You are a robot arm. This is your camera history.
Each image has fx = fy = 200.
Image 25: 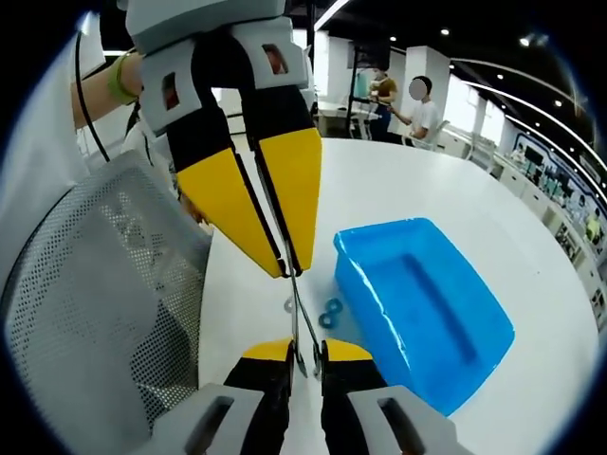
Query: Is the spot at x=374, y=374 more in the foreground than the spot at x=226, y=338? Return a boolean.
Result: True
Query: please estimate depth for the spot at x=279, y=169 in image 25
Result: ~0.062 m.
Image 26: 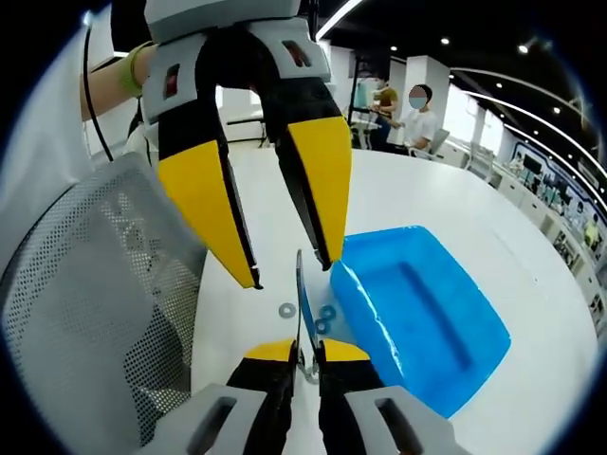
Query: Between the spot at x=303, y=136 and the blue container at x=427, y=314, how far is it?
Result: ~0.204 m.
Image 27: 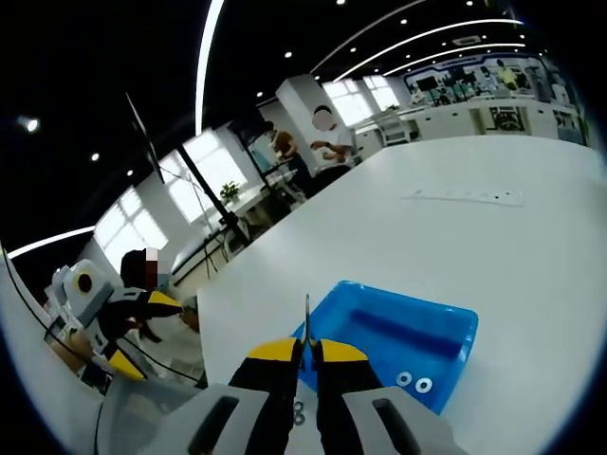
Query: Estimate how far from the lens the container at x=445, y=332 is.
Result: ~0.146 m.
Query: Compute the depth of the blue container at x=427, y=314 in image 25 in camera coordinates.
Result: ~0.167 m.
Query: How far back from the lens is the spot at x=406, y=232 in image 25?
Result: ~0.199 m.
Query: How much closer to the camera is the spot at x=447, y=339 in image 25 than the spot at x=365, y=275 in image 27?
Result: 0.161 m.
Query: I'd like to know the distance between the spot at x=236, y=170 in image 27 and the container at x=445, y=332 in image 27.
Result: ~4.479 m.
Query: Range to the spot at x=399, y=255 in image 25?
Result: ~0.219 m.
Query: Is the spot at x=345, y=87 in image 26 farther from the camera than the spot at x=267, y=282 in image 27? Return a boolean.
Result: True
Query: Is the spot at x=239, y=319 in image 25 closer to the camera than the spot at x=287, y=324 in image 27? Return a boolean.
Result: True
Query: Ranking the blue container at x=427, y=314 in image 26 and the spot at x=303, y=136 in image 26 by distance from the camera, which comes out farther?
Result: The blue container at x=427, y=314 in image 26.
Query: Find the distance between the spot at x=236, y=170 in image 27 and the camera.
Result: ~3.968 m.
